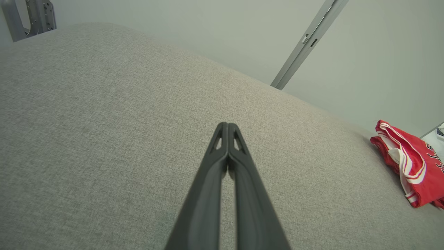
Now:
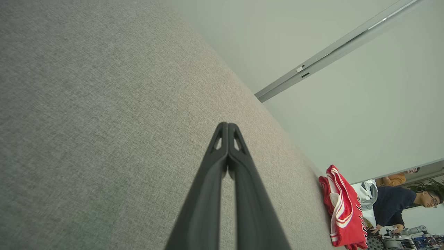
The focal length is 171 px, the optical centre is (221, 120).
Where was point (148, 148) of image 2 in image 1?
[163, 159]
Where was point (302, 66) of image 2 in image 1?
[306, 36]
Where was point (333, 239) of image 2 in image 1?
[411, 199]
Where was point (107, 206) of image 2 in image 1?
[138, 215]
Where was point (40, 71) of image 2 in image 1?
[63, 126]
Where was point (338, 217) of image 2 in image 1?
[408, 173]
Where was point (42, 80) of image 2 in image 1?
[66, 132]
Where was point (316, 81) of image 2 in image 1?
[328, 43]
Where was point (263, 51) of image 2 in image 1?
[260, 40]
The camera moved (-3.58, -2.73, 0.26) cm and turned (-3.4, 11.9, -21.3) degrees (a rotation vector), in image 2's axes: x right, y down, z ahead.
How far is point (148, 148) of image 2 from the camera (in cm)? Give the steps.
Same point in image 1: (163, 159)
Lens distortion: small
Without the rotation = (163, 159) rotated by (3.4, -11.9, 21.3) degrees = (111, 119)
Parallax in x = 111 - 148 = -37 px
Pixels from centre = 111 - 221 = -110 px
Depth = (focal length * move right - pixels from centre * move ahead) / parallax = (171 * (-3.58) - (-110) * 0.26) / (-37) = (-612.18 - (-28.6)) / (-37) = -583.58 / (-37) = 15.8 cm
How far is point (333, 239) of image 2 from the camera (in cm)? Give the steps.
Same point in image 1: (411, 199)
Lens distortion: too large to triangulate
Depth by eye: about 36.9 cm
